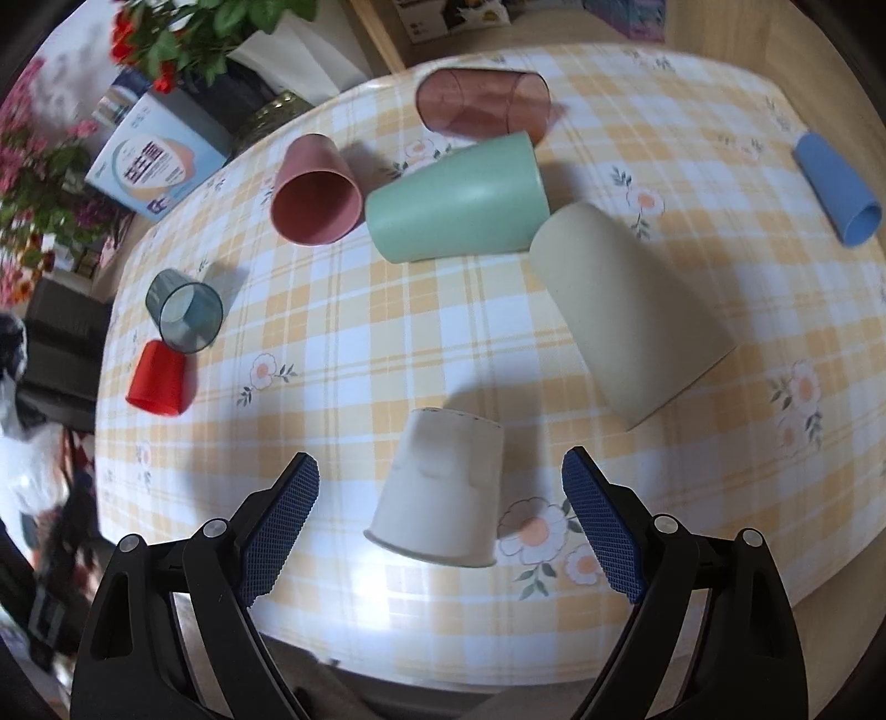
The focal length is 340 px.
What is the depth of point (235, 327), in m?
0.280
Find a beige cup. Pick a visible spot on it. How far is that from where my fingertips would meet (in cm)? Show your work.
Where the fingertips would meet: pixel (439, 462), depth ≈ 12.9 cm
Beige cup: pixel (438, 503), depth ≈ 13.4 cm
Ahead = object depth − fingertip depth = 13.4 − 12.9 = 0.5 cm
Right of the fingertips ≈ -0.1 cm
Down from the fingertips ≈ 1.9 cm
Distance = √(ahead² + right² + down²) = √(0.5² + (-0.1)² + 1.9²) = 2.0 cm
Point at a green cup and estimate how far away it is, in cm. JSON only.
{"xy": [481, 201], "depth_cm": 16.2}
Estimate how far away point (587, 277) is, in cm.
14.1
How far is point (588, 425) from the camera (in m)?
0.175
